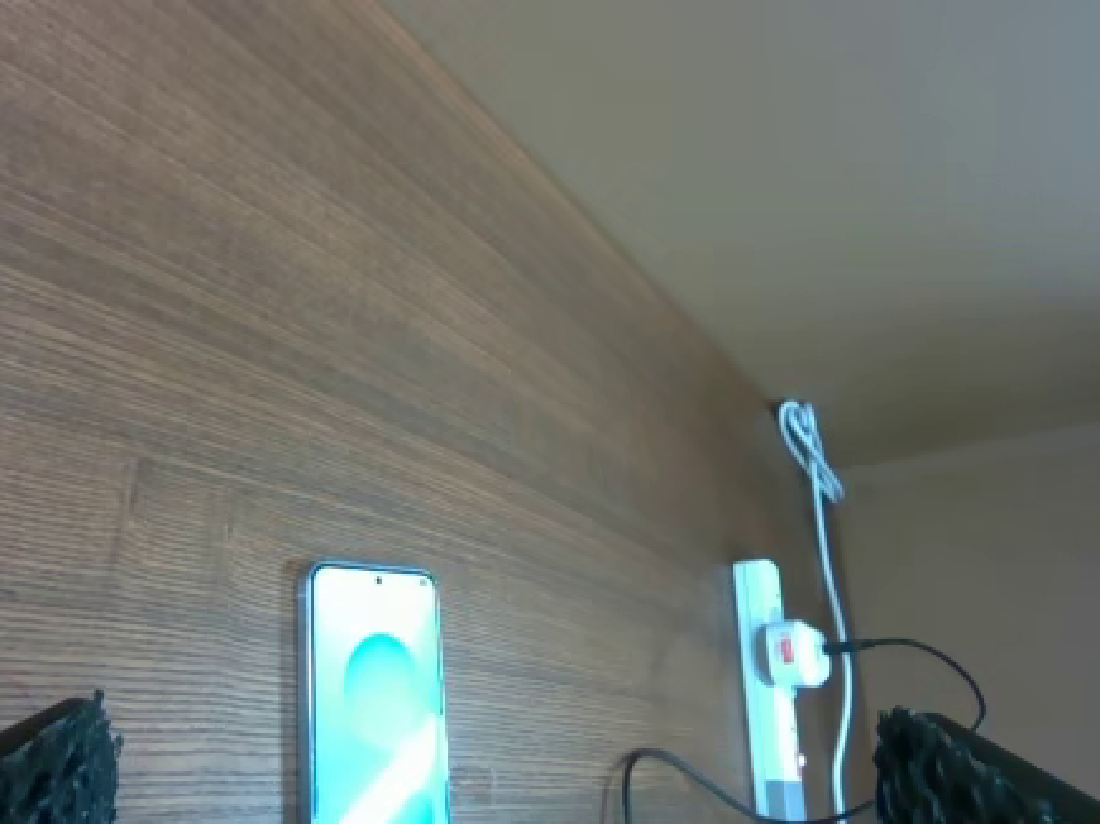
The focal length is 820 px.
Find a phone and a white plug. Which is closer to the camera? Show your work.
Phone: at (372, 744), depth ≈ 29.9 cm
White plug: at (795, 643), depth ≈ 63.0 cm
Comparison: 29.9 < 63.0
Closer: phone
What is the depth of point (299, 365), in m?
0.322
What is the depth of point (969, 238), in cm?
62.6
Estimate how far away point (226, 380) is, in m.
0.291
